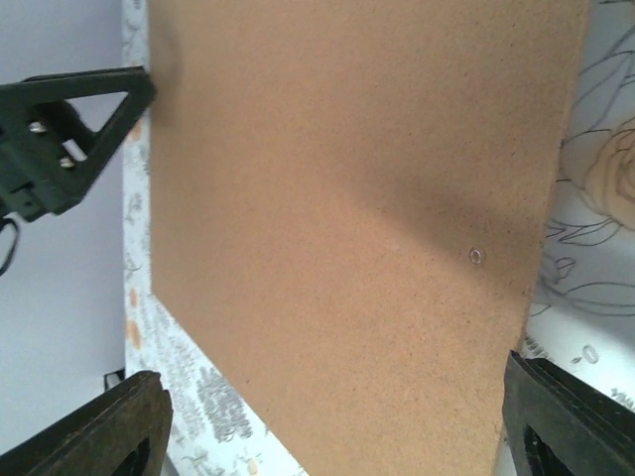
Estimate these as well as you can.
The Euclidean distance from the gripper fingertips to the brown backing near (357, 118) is 10.5 cm.
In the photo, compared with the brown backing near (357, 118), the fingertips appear lower.
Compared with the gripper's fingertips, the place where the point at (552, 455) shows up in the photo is lower.
